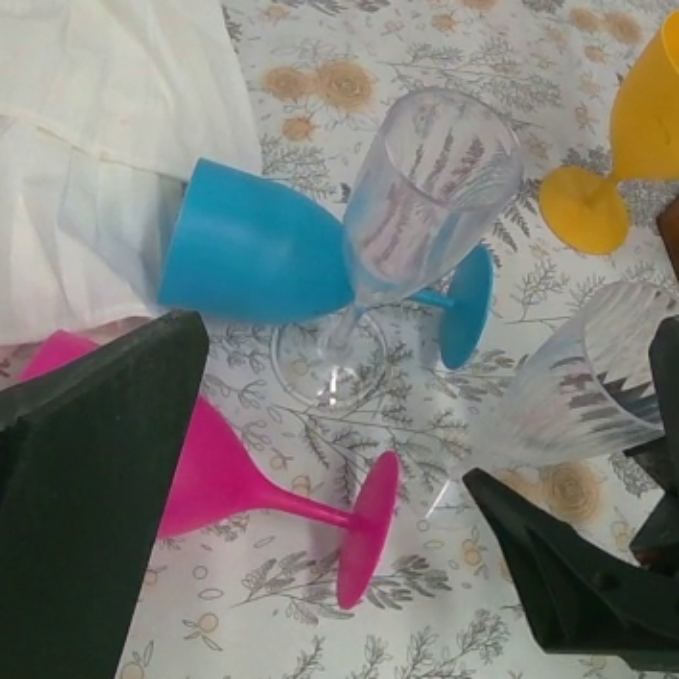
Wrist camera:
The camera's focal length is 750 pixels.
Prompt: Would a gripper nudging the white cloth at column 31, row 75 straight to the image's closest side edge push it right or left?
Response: left

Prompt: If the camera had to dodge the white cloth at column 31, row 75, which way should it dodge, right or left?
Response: right

